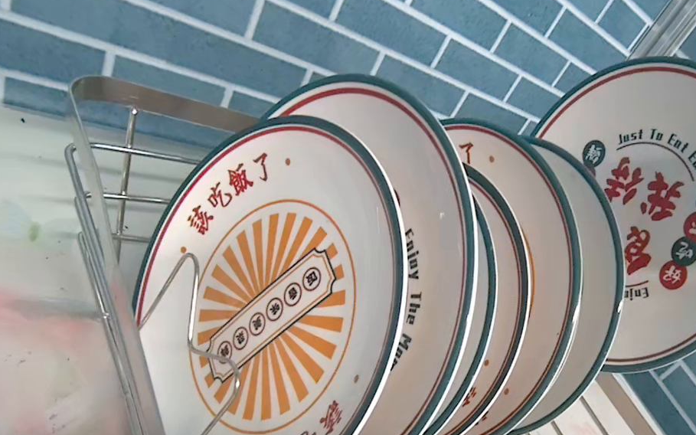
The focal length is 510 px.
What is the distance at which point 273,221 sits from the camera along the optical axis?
29.4 cm

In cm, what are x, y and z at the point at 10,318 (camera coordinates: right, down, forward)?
(-18.0, 5.7, 32.9)

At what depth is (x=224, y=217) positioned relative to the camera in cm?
31.7

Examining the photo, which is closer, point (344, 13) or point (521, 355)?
point (521, 355)

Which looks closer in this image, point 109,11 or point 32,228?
point 32,228

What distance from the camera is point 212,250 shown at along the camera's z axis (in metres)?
0.315

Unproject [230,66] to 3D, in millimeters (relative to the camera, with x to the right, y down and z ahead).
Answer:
(-94, -116, 522)

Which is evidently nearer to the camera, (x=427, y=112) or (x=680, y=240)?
(x=427, y=112)

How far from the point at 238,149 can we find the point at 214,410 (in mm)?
130

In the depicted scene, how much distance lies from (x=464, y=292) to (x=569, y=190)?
5.29 inches

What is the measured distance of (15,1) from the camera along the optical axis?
0.447 metres

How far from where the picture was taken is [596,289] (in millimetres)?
288

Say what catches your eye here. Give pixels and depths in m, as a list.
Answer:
- sunburst plate [267, 305]: 0.277 m
- end plate [651, 242]: 0.313 m

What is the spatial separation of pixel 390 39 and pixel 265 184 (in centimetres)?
30.3

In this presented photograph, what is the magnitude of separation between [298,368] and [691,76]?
0.287 m

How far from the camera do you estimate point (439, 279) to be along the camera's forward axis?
8.90 inches

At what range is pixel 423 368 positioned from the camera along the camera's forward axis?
21.6cm

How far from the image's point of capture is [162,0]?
473 millimetres
